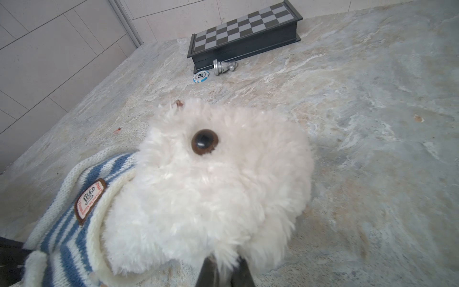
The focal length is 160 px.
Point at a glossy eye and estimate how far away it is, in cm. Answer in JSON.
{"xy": [204, 142], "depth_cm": 9.3}
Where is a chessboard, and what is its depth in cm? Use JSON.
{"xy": [243, 24], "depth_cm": 38.4}
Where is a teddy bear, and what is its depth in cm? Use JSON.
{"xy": [210, 193], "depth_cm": 8.2}
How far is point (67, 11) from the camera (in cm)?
51.3
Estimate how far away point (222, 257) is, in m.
0.072
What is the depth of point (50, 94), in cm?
51.1
